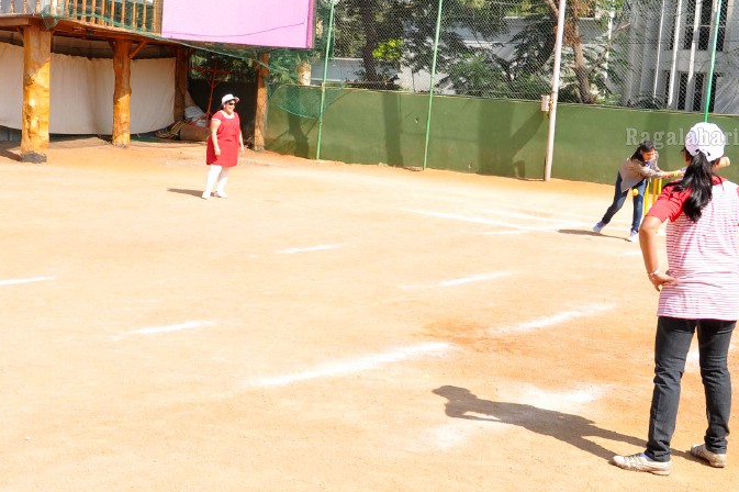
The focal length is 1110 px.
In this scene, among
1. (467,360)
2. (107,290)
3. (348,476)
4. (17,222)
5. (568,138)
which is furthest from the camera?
(568,138)

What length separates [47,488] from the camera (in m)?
4.94

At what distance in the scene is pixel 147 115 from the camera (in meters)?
29.7

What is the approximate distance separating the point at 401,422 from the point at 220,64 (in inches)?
994

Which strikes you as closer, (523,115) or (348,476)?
(348,476)

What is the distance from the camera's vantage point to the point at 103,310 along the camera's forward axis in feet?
28.6

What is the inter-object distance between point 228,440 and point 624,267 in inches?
304

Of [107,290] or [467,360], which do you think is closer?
[467,360]

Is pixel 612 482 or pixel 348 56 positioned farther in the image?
pixel 348 56

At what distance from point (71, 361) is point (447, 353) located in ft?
8.66

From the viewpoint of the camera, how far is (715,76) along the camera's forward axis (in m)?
28.4

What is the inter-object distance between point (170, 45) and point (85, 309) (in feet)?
72.0

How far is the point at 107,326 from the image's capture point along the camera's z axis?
8.18 m

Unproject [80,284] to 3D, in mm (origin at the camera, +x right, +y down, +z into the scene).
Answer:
(-2546, 343, 9711)

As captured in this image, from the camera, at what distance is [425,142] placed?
26245 millimetres

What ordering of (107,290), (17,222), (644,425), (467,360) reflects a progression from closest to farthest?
(644,425), (467,360), (107,290), (17,222)

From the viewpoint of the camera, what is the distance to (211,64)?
1206 inches

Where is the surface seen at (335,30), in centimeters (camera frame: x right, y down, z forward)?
(-84, -526, 2730)

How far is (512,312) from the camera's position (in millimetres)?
9623

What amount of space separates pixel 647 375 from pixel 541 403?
1.26 metres

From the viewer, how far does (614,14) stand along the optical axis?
88.2ft

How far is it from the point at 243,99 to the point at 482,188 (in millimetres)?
9702

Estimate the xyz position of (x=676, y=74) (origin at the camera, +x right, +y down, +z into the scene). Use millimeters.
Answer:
(8150, -4559, 30143)
